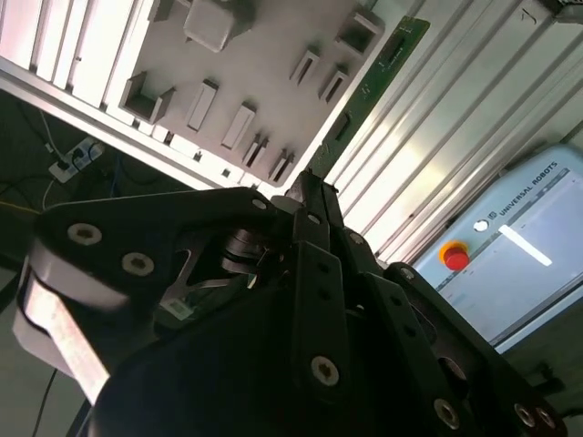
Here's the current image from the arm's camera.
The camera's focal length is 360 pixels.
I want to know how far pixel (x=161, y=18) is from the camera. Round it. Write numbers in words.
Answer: thirty-four centimetres
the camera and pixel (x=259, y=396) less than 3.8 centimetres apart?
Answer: no
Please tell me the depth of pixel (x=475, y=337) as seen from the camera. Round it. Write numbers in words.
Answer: ten centimetres
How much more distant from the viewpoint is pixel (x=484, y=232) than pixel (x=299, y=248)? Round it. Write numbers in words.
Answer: thirty-five centimetres
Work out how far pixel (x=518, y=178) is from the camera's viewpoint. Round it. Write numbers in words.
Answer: forty-one centimetres
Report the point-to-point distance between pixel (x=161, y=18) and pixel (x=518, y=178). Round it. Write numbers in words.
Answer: forty-two centimetres
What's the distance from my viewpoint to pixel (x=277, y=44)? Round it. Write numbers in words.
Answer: thirty-seven centimetres
